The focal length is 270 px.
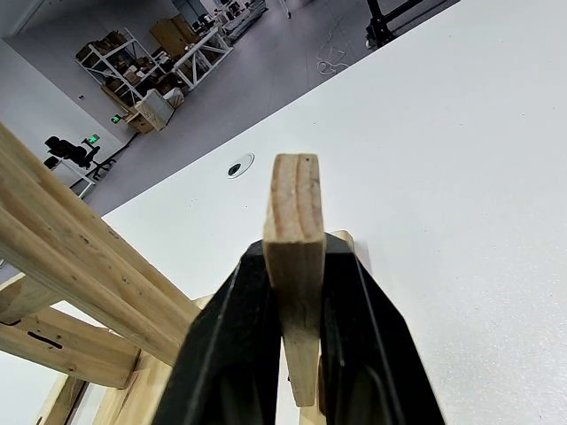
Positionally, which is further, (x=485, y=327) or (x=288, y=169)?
(x=485, y=327)

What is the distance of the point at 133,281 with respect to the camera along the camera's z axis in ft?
0.48

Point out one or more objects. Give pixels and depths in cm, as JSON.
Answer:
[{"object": "crossbar", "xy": [294, 208], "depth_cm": 6.4}]

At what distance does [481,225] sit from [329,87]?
1.124 feet

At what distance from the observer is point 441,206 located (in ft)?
0.68

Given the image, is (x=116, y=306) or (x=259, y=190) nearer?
(x=116, y=306)

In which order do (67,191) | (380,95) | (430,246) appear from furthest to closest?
(380,95), (430,246), (67,191)

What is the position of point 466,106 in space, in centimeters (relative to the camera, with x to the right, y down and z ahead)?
(16.2, -11.2, 25.6)

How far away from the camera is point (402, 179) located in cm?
24.3

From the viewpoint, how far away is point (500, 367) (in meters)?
0.14

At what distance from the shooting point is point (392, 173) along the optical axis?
254mm

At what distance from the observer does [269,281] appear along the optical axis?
2.58 inches

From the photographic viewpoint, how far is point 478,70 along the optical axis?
0.903ft

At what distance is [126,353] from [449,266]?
288 mm

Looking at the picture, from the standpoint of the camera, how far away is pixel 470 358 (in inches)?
5.69

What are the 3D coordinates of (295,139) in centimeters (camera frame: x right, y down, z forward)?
(0.1, -12.5, 39.2)

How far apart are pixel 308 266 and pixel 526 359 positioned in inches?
5.69

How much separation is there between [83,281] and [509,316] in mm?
218
